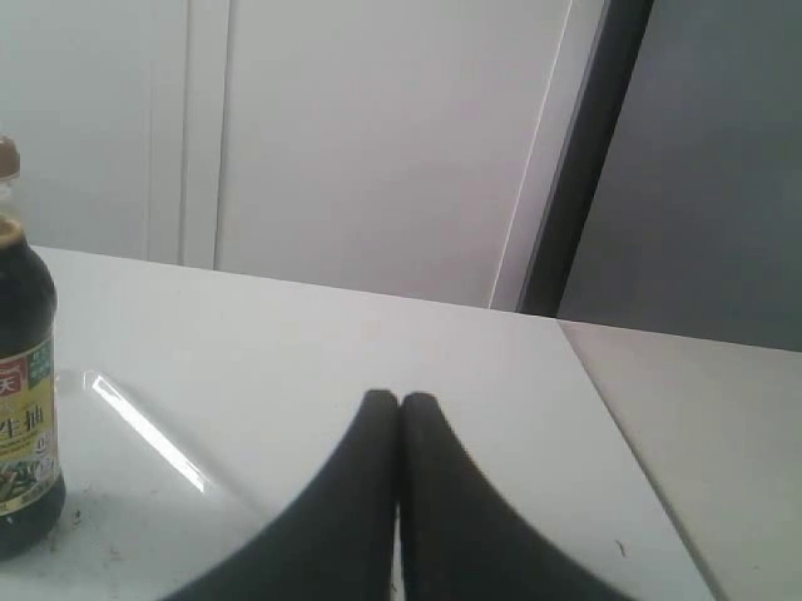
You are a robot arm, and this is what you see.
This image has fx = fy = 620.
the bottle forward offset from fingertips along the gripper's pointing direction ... 7.0 inches
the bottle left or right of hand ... Left
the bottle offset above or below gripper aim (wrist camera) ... 6.0 inches down
